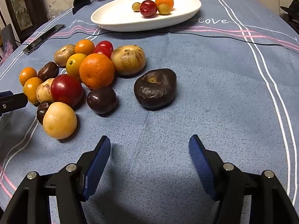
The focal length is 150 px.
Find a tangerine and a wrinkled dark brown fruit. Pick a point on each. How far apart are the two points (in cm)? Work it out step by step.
Tangerine: at (165, 0), depth ≈ 28.5 cm
Wrinkled dark brown fruit: at (155, 88), depth ≈ 14.2 cm
Offset across the image ≈ 21.7 cm
Depth offset = 28.5 - 14.2 = 14.3 cm
Straight-line distance = √(offset across the image² + depth offset²) = √(21.7² + 14.3²) = 26.0 cm
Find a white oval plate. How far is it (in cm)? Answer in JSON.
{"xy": [116, 16], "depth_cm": 32.6}
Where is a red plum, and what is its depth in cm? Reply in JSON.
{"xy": [148, 8], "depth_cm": 26.9}
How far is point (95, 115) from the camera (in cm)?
15.5
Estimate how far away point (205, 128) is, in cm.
12.9
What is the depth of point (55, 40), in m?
0.319
